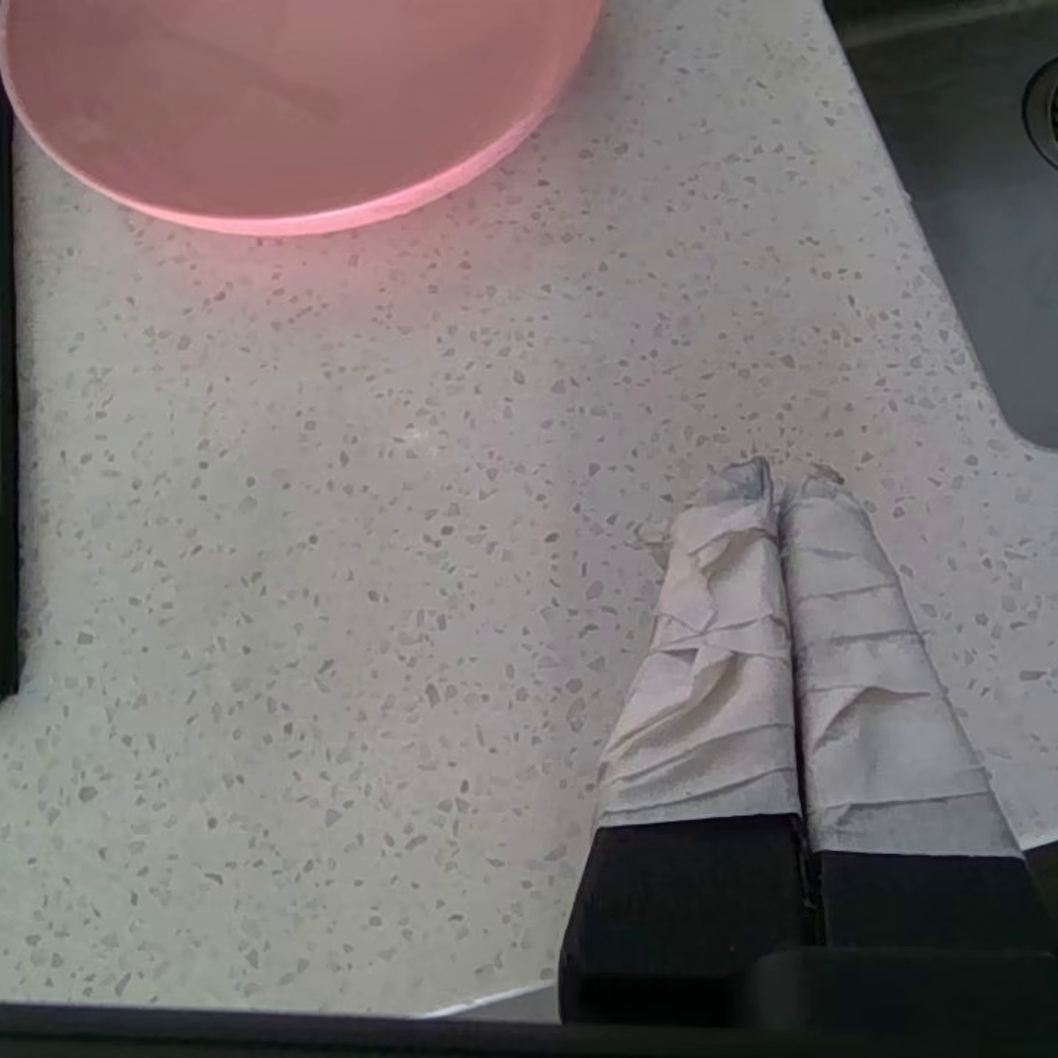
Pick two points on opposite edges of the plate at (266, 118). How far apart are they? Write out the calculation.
Actual size ≈ 16.9 cm
Edges: (18, 118), (544, 118)
Size in pixels = 544 − 18 = 526 px
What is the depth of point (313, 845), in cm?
24.0
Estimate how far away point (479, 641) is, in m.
0.257
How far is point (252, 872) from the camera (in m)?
0.238
